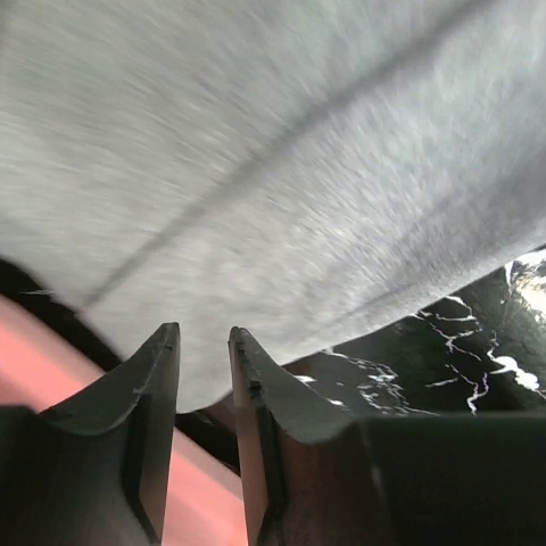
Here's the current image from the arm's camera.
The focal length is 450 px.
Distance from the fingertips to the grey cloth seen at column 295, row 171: eight centimetres.
